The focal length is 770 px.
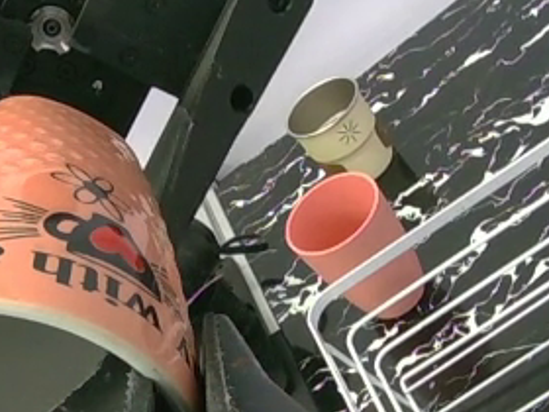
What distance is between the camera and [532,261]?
58.6 centimetres

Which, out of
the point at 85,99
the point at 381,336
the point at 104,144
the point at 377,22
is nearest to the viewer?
the point at 104,144

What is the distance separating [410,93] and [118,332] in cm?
73.6

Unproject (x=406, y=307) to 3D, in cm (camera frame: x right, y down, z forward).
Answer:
(10.2, 7.9, 61.2)

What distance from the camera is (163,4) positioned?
0.234 meters

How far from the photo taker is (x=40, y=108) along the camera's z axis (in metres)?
0.164

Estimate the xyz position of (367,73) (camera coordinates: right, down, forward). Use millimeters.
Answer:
(102, -148, 880)

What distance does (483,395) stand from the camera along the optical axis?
1.750ft

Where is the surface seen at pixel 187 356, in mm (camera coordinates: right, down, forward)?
(-14, 23, 117)

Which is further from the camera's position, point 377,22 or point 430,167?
point 377,22

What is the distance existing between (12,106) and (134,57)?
0.077 m

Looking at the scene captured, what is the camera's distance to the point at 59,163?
0.136 metres

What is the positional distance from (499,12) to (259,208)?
0.316 metres

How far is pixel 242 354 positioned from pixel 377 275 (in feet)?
1.553

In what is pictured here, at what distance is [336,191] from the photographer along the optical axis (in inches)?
23.60

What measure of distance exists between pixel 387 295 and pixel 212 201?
34.4cm

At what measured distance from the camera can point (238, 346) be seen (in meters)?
0.118

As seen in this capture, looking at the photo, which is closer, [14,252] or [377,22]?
[14,252]

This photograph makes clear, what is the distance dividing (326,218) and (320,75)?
385 mm

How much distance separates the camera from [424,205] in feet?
2.259

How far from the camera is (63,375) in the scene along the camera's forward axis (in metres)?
0.153

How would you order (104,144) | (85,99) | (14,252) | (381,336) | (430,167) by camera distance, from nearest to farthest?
(14,252) → (104,144) → (85,99) → (381,336) → (430,167)

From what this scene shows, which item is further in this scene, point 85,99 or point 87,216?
point 85,99
